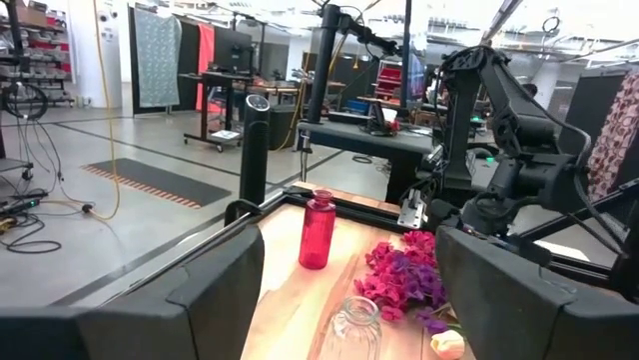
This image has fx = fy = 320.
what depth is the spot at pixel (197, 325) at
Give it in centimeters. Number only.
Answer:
6.1
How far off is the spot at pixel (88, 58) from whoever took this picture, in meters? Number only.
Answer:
4.928
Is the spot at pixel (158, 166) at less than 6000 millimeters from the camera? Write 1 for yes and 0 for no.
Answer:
1
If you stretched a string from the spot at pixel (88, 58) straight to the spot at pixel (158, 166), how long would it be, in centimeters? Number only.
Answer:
302.7
